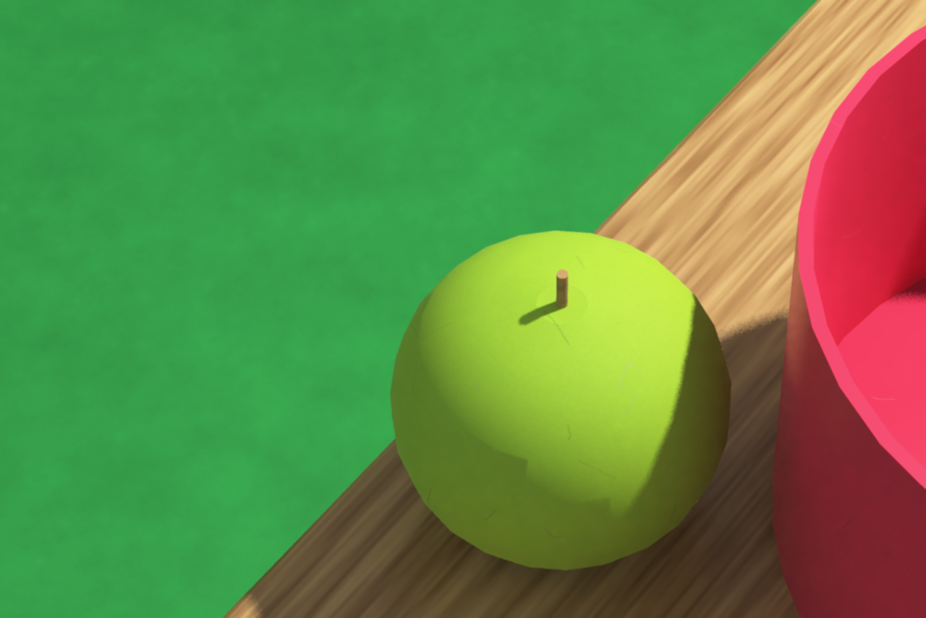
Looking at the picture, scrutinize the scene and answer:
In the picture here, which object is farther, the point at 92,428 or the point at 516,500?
the point at 92,428

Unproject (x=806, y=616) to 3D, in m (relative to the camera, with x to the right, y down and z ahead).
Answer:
(0.077, 0.069, 0.513)

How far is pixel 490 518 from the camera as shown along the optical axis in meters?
0.49

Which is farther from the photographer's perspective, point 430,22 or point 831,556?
point 430,22

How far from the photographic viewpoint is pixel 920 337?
1.844ft

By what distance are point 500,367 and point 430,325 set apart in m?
0.02

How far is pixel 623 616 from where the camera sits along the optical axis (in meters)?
0.52

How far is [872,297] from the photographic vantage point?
562mm

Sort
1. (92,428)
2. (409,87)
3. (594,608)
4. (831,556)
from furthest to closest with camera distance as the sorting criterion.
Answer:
1. (409,87)
2. (92,428)
3. (594,608)
4. (831,556)

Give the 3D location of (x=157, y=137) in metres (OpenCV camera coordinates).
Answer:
(-0.209, -0.118, 1.569)

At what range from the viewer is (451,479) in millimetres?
491

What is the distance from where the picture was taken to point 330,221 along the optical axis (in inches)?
59.82

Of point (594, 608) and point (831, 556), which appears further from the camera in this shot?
point (594, 608)

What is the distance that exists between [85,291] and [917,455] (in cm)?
101.1

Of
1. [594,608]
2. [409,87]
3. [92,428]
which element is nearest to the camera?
[594,608]

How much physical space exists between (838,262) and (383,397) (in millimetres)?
915

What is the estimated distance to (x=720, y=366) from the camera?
1.644 ft

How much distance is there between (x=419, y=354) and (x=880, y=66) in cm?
11.7

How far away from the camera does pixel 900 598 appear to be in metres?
0.46

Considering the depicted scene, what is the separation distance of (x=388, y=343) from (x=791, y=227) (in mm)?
878

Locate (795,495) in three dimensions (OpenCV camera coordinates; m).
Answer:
(0.072, 0.040, 0.497)

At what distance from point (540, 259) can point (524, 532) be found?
0.194ft

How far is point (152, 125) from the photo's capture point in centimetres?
157.6
